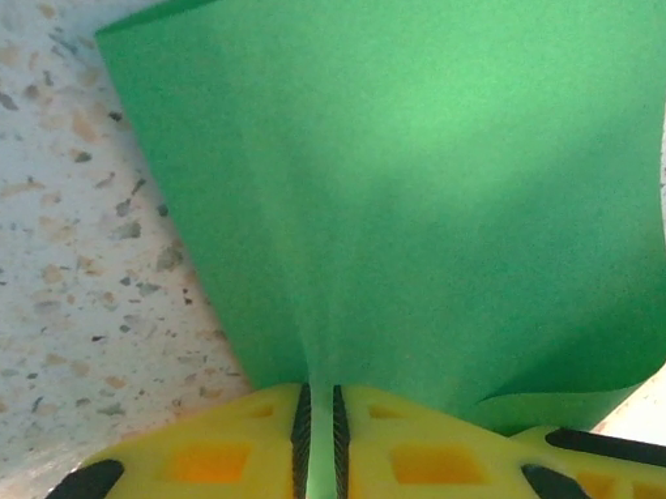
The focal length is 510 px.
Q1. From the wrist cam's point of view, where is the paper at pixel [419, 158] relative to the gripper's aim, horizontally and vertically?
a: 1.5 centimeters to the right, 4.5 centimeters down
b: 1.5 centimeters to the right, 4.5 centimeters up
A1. b

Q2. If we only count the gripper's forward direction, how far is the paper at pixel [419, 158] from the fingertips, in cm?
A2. 0.9 centimeters

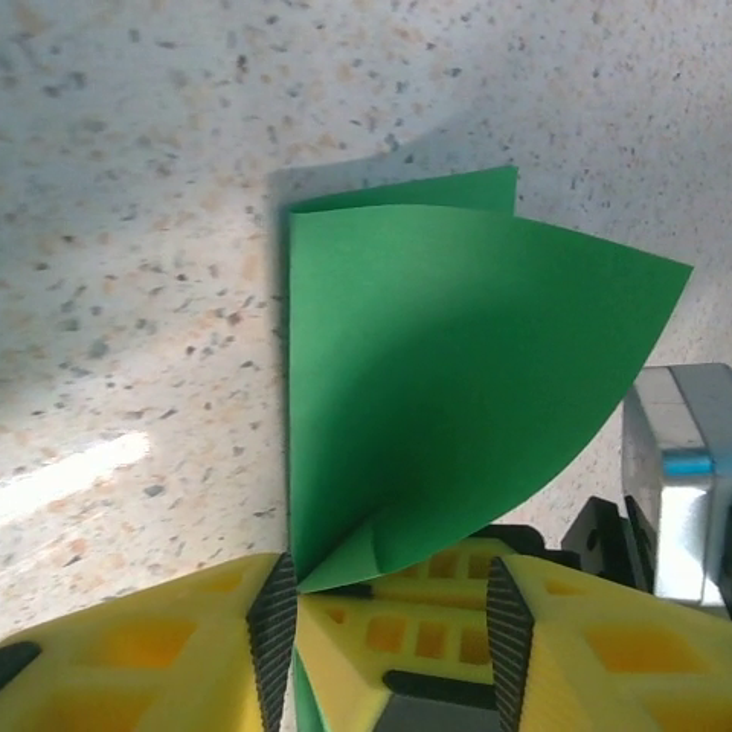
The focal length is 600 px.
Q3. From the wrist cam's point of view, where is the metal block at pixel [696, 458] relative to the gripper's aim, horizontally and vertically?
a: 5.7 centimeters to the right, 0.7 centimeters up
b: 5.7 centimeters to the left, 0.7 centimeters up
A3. a

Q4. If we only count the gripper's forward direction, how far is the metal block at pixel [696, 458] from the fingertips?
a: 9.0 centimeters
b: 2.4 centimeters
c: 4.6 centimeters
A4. b

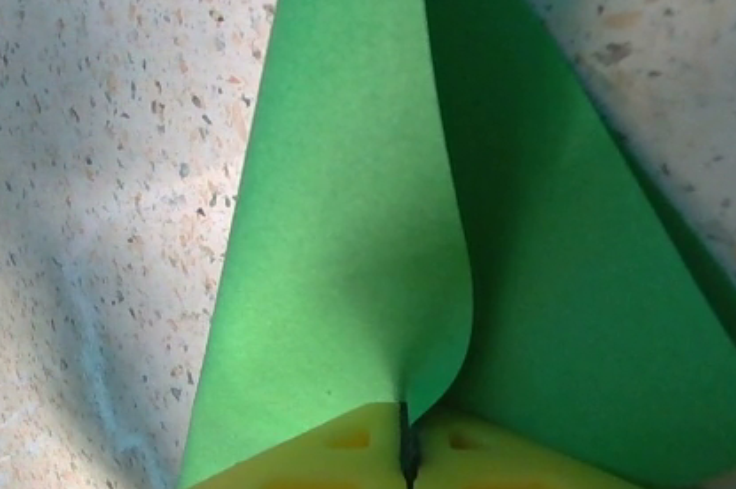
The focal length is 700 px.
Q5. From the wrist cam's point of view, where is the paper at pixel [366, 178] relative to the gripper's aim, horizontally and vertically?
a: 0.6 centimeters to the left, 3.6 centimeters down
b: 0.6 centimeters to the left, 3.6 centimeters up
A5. b

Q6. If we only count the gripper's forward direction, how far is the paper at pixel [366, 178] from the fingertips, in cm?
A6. 0.7 centimeters

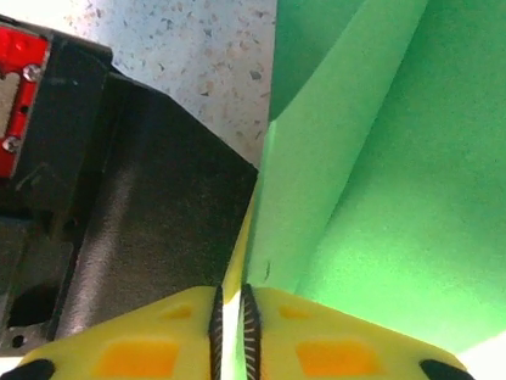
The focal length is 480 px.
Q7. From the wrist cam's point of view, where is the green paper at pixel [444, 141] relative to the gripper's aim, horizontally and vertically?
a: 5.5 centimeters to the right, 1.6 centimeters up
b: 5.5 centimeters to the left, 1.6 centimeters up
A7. a

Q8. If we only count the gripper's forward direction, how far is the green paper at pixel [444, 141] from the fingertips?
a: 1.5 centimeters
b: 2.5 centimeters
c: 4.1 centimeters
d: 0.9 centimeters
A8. c

